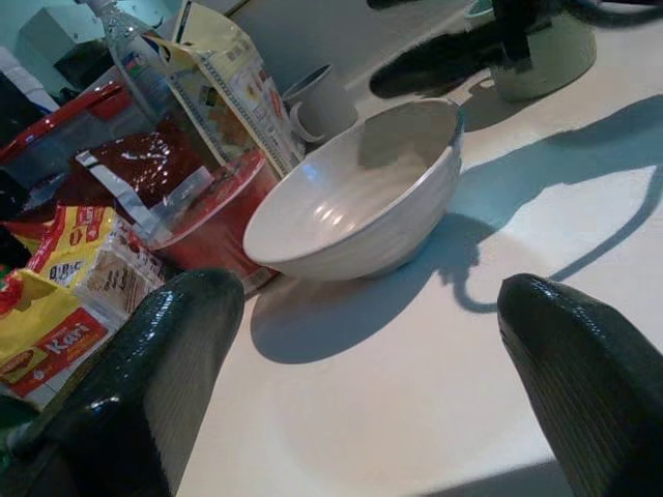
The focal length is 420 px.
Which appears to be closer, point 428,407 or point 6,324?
point 428,407

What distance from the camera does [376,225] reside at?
215mm

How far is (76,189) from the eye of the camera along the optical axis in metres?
0.385

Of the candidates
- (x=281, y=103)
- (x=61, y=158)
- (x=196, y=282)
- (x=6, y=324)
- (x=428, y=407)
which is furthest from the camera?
(x=281, y=103)

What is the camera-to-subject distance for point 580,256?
208mm

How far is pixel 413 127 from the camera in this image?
0.309m

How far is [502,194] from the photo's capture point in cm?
27.9

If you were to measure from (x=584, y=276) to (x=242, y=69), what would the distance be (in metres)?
0.435

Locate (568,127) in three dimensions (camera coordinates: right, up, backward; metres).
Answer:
(0.164, 0.085, -0.293)

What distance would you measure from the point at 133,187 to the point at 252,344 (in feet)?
0.667

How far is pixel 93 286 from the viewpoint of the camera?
0.267m

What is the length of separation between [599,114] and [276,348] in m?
0.276

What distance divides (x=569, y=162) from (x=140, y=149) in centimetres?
38.6

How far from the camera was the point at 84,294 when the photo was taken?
25.7 cm

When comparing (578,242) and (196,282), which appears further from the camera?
(578,242)

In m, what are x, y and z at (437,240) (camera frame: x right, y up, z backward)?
(0.069, 0.005, -0.282)

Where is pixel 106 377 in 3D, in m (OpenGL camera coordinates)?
(-0.033, -0.019, -0.060)

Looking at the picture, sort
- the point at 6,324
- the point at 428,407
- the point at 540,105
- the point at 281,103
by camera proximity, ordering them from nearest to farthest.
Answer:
1. the point at 428,407
2. the point at 6,324
3. the point at 540,105
4. the point at 281,103

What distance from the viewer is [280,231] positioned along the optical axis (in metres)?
0.309

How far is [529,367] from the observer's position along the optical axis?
0.284 feet

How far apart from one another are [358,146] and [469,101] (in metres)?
0.158

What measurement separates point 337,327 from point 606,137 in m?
0.209

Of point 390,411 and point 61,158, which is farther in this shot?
point 61,158
